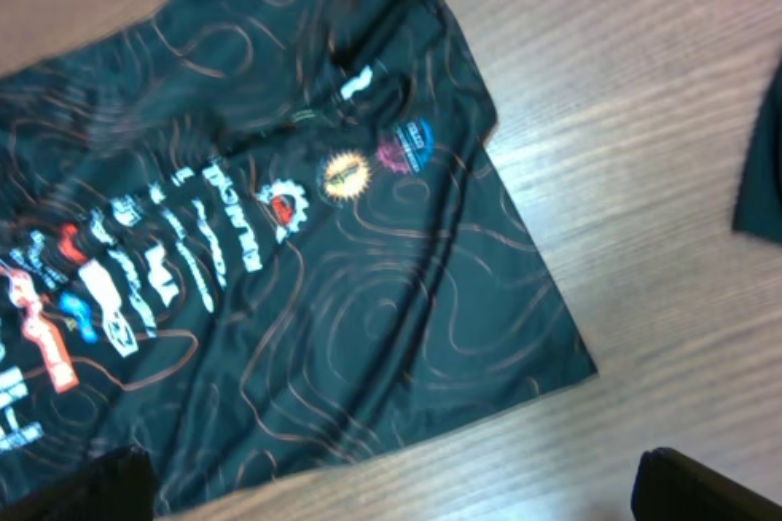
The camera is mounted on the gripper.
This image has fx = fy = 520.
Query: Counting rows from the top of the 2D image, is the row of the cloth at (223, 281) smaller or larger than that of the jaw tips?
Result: The row number is smaller for the cloth at (223, 281).
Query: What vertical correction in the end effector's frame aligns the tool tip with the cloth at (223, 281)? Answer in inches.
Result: It's 3.8 inches down in the gripper's frame.
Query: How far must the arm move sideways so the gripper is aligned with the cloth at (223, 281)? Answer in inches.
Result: Best guess: 5.4 inches left.
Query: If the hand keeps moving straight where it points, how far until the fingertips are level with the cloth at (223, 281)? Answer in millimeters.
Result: About 299 millimeters along the axis.
